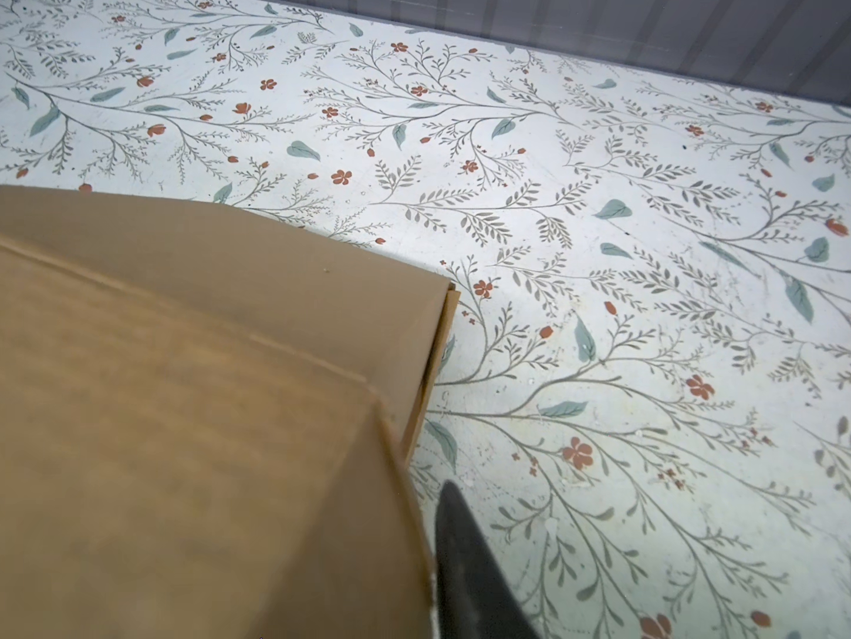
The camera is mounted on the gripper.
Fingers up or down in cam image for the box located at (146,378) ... up
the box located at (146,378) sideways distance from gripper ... left: 4 centimetres
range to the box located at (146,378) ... 6 centimetres
